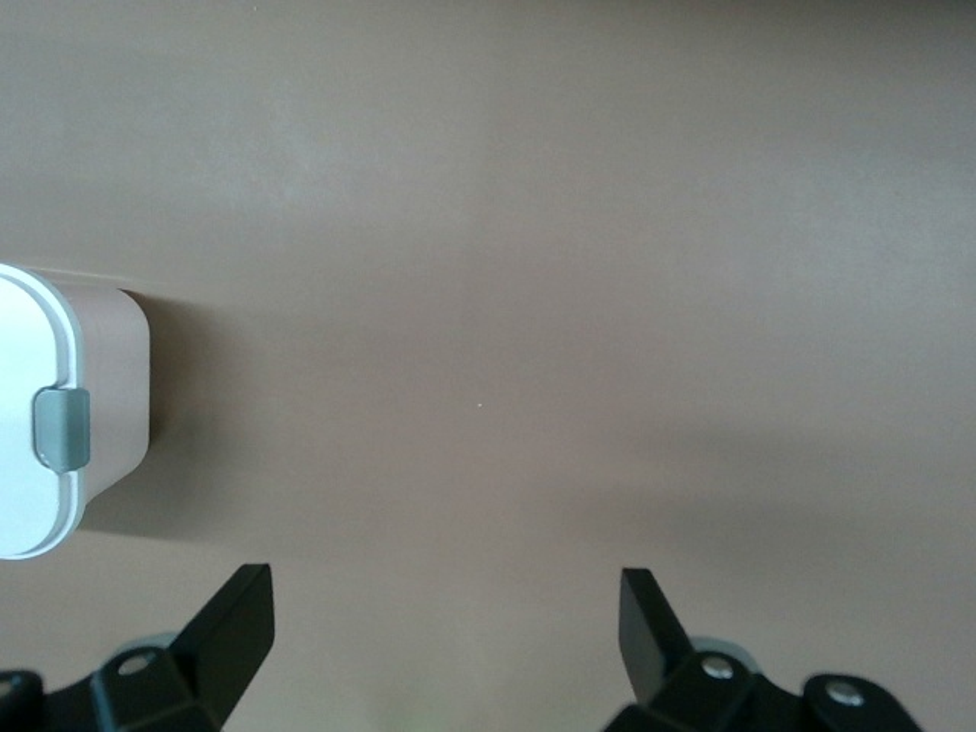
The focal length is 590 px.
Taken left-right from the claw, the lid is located 0.315 meters to the left.
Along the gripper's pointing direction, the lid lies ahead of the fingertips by 0.270 meters.
